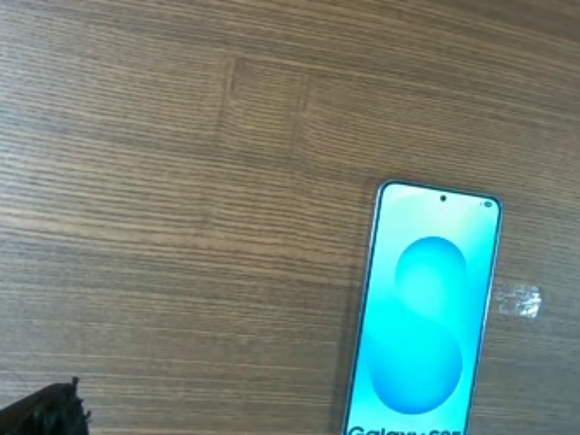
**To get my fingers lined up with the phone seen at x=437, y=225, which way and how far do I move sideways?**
Right 4.3 cm

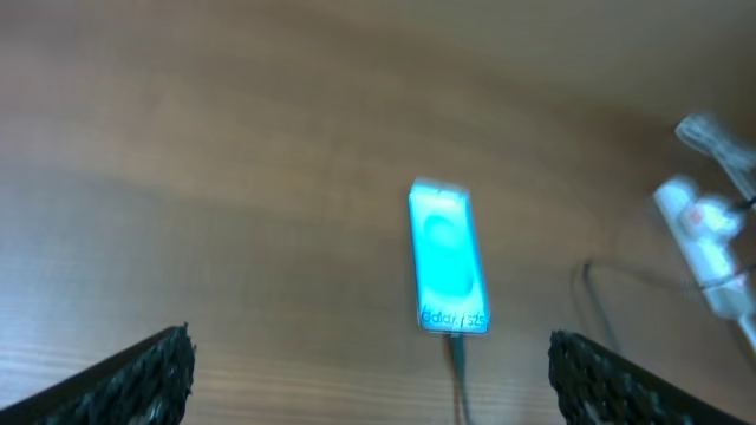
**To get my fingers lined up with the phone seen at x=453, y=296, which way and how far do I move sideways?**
Right 6.7 cm

